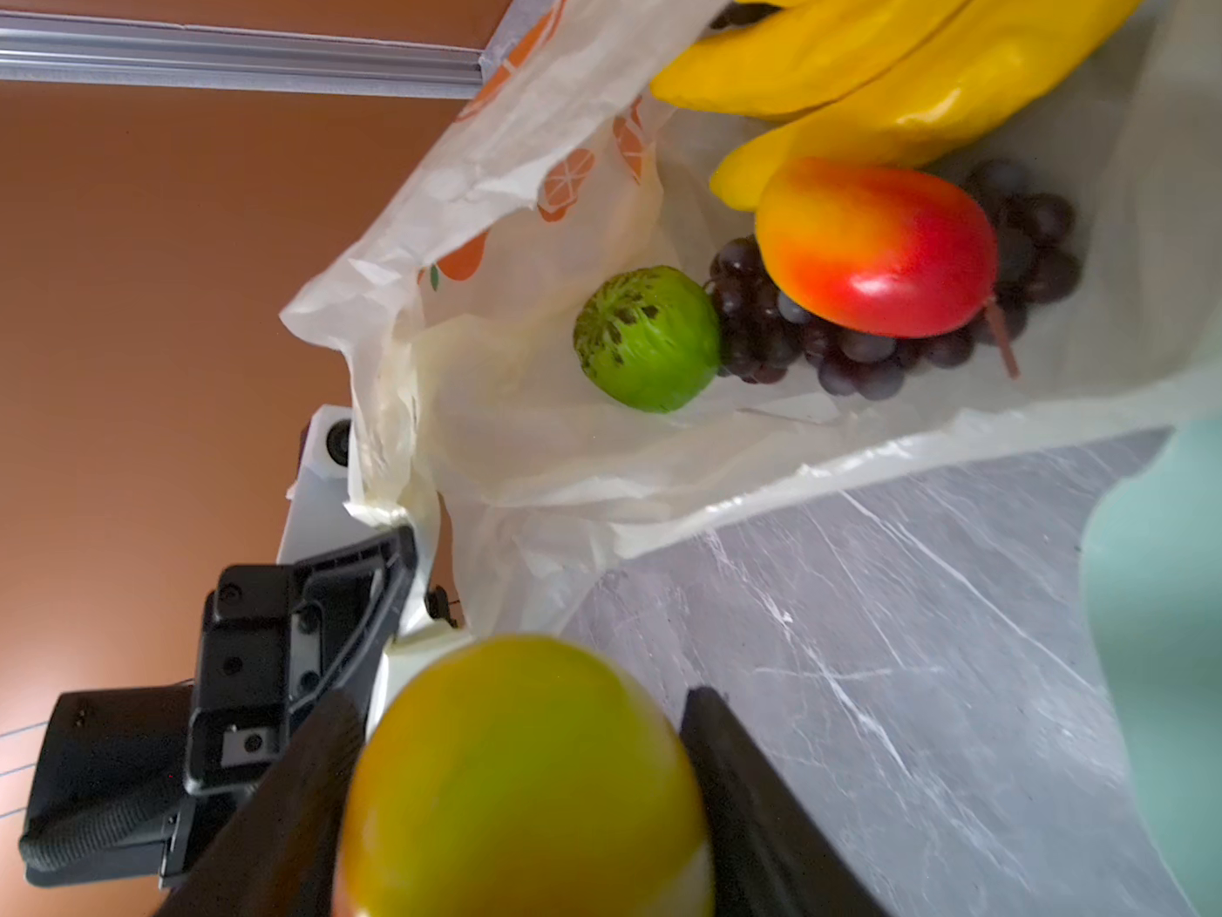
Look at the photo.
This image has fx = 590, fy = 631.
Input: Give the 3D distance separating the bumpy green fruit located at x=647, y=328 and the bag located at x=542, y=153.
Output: 0.144 meters
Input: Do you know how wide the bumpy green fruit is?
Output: 0.069 meters
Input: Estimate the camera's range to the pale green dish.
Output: 0.150 meters
